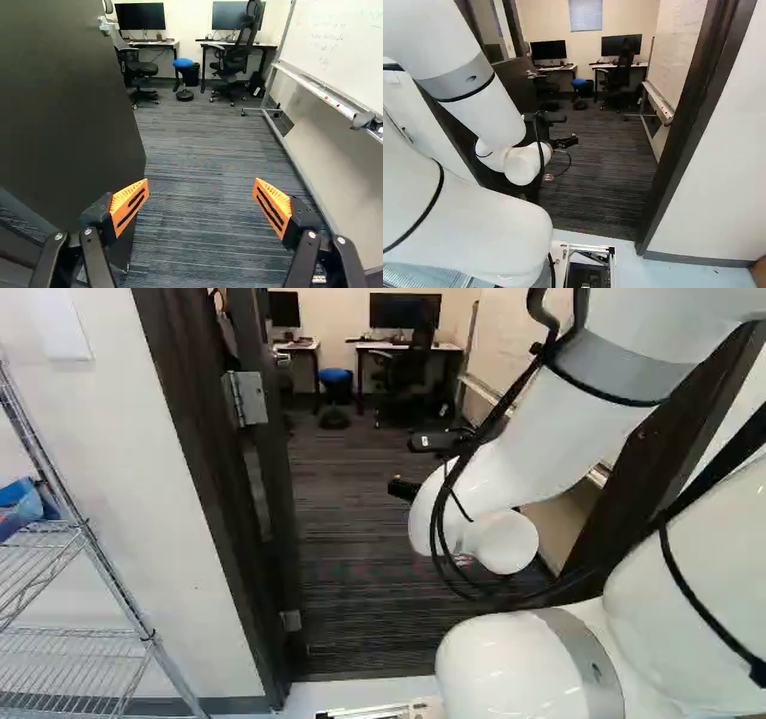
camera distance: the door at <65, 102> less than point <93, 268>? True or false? False.
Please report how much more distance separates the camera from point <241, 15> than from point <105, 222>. 2.21 meters.
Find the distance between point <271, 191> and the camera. 0.15 meters.
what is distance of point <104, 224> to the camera 0.11 meters.
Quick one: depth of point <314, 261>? 0.08 meters.
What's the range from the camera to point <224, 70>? 2.10 meters.
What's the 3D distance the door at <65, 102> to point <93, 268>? 0.52 meters.
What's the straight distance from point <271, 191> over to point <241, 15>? 3.20 meters.
